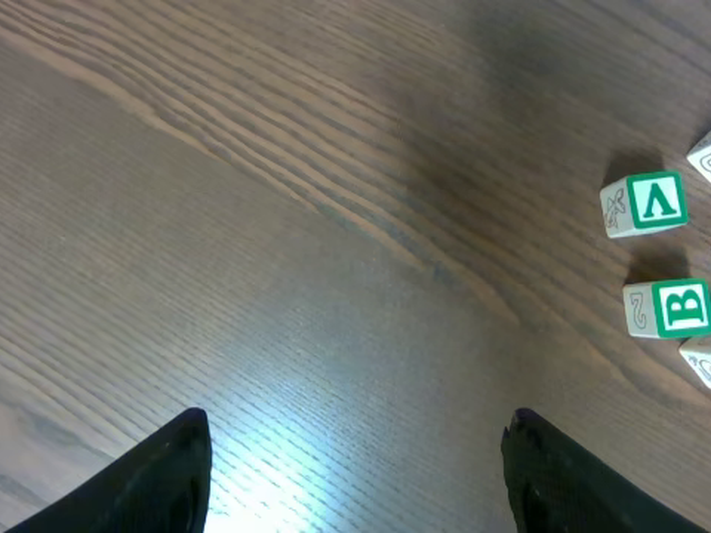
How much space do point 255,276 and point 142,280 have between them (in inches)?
2.76

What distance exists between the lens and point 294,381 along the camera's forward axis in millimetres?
287

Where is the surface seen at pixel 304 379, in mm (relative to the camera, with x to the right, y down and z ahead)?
(-31, 68, 287)

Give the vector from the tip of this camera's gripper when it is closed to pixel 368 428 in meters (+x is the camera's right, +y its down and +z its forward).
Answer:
(0.009, 0.062, 0.188)

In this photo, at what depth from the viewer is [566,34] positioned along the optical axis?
0.30 metres

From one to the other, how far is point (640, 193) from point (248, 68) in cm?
24.4

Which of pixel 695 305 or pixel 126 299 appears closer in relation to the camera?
pixel 695 305

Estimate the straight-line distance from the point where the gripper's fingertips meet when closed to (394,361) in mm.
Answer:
194

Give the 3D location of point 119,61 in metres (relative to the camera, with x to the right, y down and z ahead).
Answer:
(-0.153, -0.133, 0.310)

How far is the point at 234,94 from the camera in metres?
0.30

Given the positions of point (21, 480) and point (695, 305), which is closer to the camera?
point (695, 305)

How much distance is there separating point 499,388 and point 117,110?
0.966ft

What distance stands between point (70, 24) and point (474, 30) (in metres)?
0.26

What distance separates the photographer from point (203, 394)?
28.8cm

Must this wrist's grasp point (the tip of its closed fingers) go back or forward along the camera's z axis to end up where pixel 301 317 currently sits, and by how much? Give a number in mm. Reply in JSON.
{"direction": "forward", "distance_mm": 195}

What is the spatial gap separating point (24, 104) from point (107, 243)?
0.11 m

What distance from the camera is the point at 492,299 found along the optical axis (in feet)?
0.94

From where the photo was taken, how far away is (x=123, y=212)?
0.30 m

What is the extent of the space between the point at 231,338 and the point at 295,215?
0.08 metres

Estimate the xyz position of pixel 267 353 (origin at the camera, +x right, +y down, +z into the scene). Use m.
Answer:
(-0.053, 0.052, 0.289)

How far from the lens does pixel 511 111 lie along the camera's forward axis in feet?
0.98

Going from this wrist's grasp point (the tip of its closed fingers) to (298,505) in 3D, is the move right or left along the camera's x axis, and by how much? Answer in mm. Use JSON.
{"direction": "left", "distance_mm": 32}

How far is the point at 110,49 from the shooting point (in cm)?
31.1

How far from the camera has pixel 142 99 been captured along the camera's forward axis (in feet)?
1.01

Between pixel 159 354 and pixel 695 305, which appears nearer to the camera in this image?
pixel 695 305
